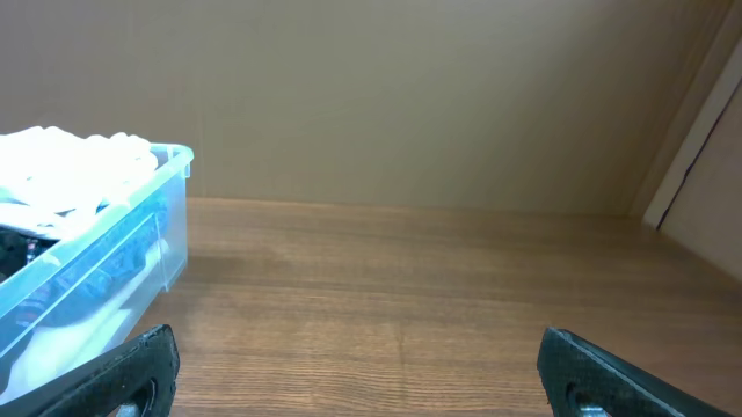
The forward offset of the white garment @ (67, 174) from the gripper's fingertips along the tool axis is 0.228 meters.
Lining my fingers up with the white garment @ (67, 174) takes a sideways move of 0.259 meters to the left.
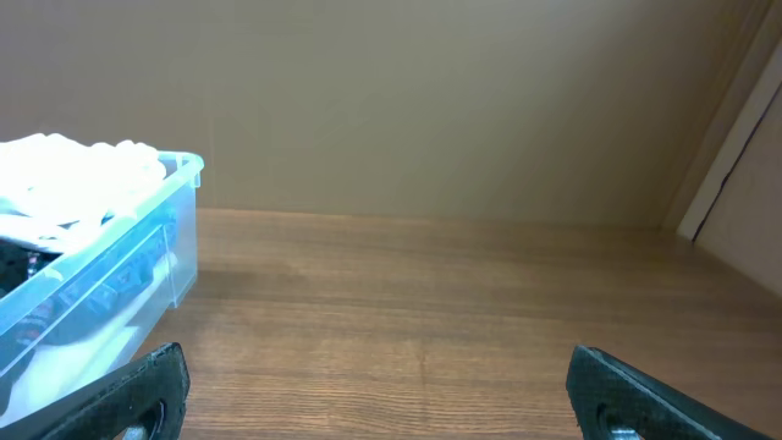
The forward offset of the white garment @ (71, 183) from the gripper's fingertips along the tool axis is 0.230 meters.
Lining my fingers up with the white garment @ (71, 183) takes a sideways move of 0.260 meters to the left.
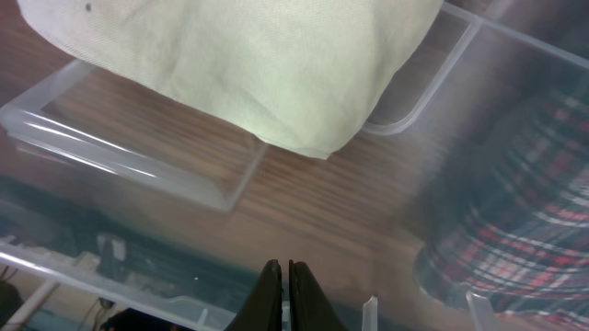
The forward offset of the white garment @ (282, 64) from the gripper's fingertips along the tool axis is 0.042 meters.
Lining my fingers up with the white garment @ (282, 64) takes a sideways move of 0.003 meters to the left.
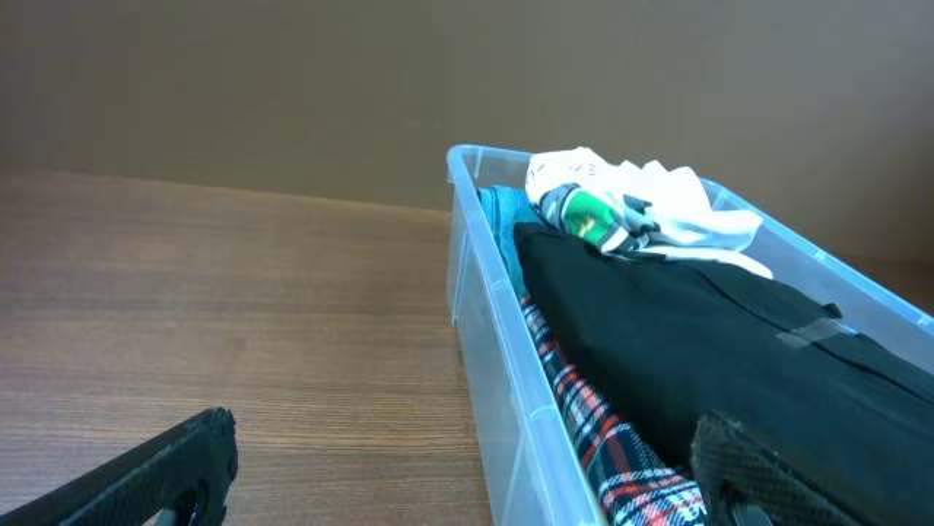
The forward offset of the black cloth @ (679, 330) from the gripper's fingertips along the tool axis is 0.131 meters.
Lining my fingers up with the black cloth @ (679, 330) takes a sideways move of 0.108 meters to the right.
